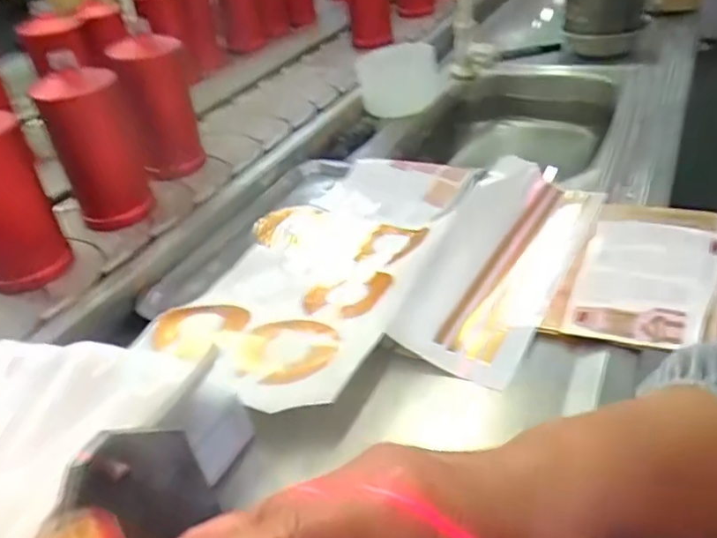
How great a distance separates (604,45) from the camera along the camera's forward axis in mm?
1103

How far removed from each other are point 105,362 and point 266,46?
3.059 ft

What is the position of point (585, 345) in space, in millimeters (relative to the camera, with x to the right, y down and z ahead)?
(183, 62, 488)

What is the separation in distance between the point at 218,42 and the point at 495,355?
100.4cm

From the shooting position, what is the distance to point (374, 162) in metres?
0.776

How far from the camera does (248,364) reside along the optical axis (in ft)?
1.618

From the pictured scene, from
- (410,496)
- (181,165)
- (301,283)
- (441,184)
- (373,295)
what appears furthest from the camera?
(181,165)

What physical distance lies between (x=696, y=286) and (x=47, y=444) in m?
0.527

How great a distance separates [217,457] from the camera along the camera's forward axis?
45.4 cm

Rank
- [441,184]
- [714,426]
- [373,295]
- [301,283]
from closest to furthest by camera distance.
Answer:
[714,426], [373,295], [301,283], [441,184]

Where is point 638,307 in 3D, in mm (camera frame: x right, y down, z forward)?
(234, 32, 503)

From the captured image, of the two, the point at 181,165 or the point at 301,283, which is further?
the point at 181,165

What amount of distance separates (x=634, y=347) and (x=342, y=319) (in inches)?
9.41

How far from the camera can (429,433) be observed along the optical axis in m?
0.484

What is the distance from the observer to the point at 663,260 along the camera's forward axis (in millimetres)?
552

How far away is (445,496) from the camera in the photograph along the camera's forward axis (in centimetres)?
20.2

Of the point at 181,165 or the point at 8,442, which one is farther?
the point at 181,165

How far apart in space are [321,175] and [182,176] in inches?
7.17

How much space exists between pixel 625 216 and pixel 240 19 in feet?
2.872

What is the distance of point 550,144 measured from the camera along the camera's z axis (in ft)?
3.464

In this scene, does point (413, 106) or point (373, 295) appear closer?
point (373, 295)

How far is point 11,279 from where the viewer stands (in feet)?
2.061

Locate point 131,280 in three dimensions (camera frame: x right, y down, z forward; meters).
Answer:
(-0.233, 0.012, 0.624)
